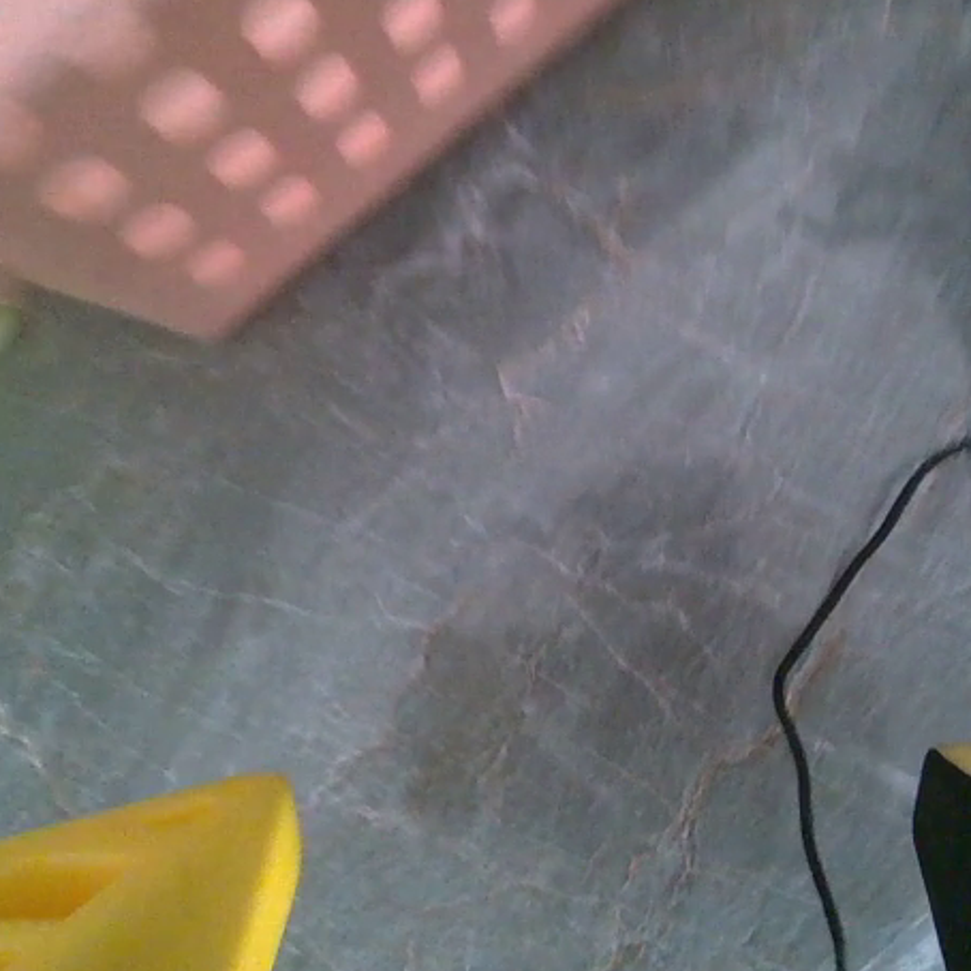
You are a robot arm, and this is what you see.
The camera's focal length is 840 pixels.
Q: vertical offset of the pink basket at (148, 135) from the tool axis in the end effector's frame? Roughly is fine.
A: 7 centimeters up
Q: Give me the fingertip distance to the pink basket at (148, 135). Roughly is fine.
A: ~9 centimeters
